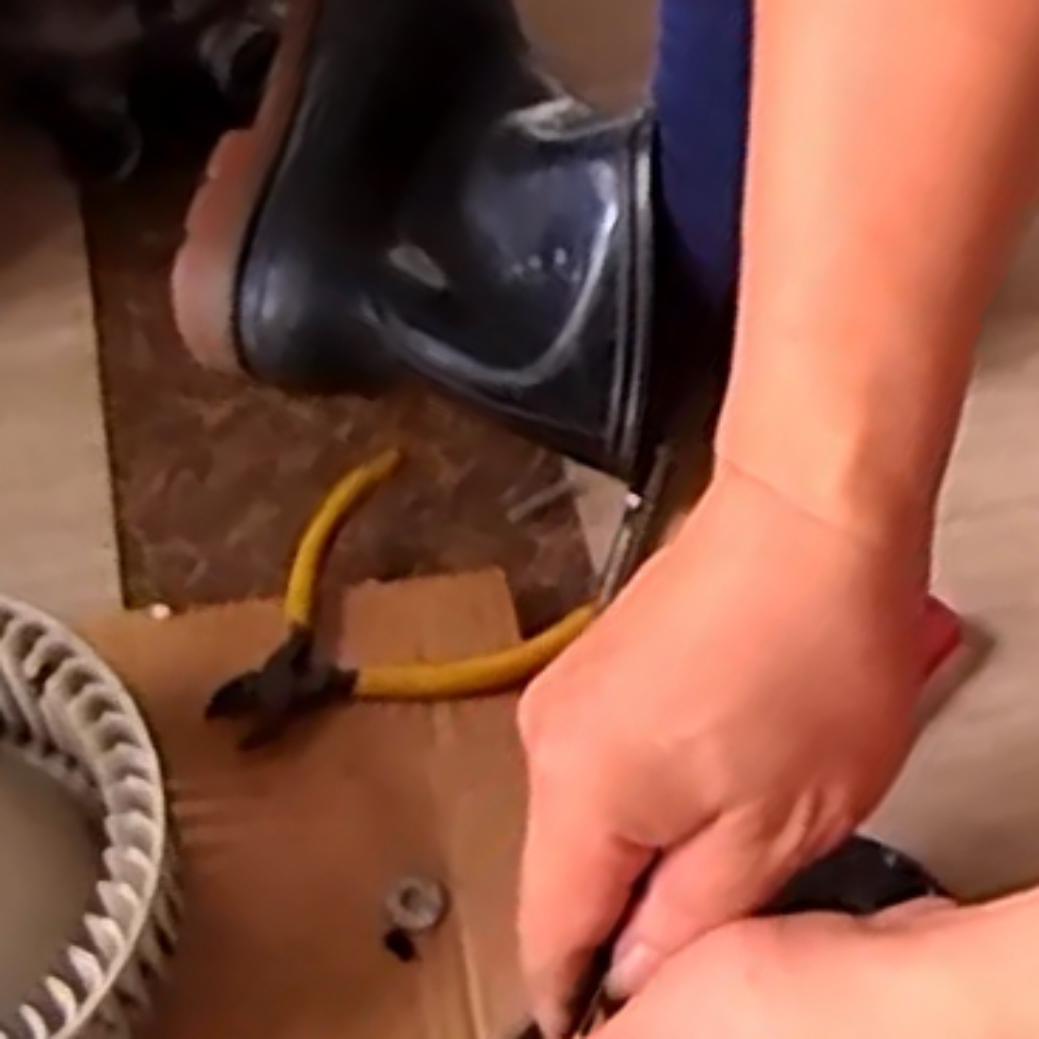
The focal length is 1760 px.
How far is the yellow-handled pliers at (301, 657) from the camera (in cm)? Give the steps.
Edges: (401, 456), (205, 711)
True size across the line of sight ≈ 9.7 cm
Apparent size = √((401 - 205)² + (711 - 456)²) = 322 px
Depth = focal length × true size / apparent size = 1760 × 9.7 / 322 = 53.0 cm
